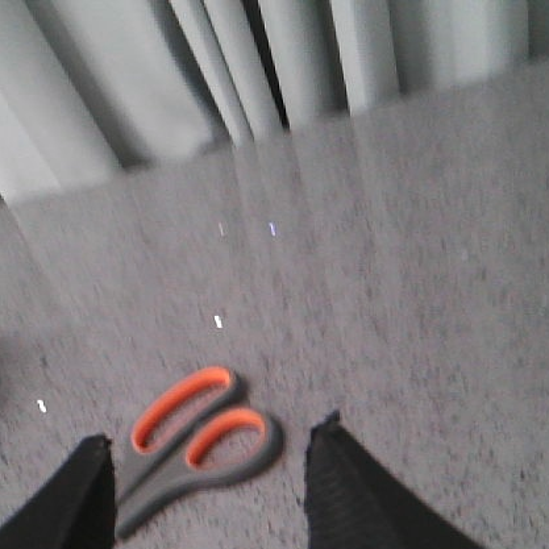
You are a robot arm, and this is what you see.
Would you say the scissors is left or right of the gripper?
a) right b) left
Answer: b) left
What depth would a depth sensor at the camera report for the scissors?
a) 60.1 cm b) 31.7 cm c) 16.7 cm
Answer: b) 31.7 cm
